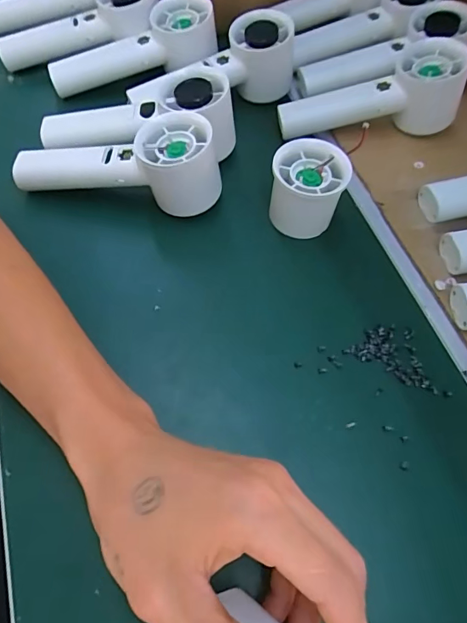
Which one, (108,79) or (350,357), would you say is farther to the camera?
(108,79)

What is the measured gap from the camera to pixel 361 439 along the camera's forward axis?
0.890 feet

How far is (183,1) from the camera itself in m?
0.396

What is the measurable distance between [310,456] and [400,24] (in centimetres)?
39.5

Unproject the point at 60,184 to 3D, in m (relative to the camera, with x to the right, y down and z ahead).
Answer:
(-0.137, -0.101, 0.347)

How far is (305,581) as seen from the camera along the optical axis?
15.8cm

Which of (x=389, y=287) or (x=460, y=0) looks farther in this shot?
(x=460, y=0)

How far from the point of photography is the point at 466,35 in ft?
1.233

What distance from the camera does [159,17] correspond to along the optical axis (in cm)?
39.7

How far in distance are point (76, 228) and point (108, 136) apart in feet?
0.252

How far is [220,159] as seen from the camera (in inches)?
14.53

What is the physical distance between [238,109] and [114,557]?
39.2 cm

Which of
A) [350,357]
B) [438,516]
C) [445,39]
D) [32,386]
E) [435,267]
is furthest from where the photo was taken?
[445,39]

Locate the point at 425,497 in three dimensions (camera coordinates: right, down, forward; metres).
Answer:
(0.112, 0.109, 0.256)

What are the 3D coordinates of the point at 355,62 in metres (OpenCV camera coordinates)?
(0.113, -0.229, 0.405)

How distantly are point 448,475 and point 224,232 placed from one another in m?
0.237

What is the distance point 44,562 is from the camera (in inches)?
9.05

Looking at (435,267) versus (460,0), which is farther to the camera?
(460,0)

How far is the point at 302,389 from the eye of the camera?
28.6 centimetres

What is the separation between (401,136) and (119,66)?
266 millimetres

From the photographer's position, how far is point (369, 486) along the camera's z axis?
0.261 meters

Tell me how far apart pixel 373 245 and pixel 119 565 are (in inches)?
10.88

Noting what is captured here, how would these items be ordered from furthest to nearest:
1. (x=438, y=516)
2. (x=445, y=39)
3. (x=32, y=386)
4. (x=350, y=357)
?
(x=445, y=39) → (x=350, y=357) → (x=438, y=516) → (x=32, y=386)
